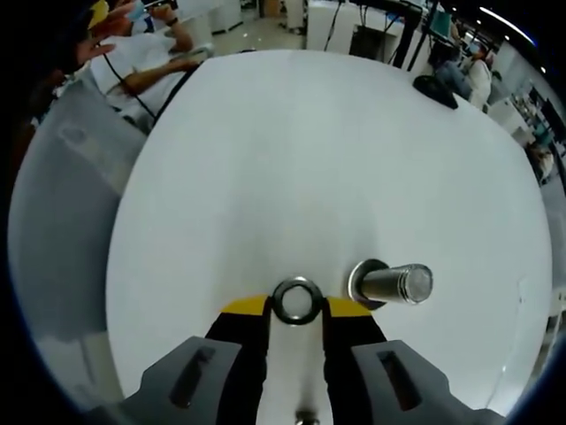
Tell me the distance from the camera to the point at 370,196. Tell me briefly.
About 5.8 inches from the camera.

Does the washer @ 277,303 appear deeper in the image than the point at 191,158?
nope

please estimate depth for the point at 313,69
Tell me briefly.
The depth is 8.8 inches.

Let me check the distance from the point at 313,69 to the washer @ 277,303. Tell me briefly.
12.2 inches or so.

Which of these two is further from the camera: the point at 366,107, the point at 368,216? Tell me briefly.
It would be the point at 366,107.

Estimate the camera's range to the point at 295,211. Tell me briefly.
Around 5.7 inches.

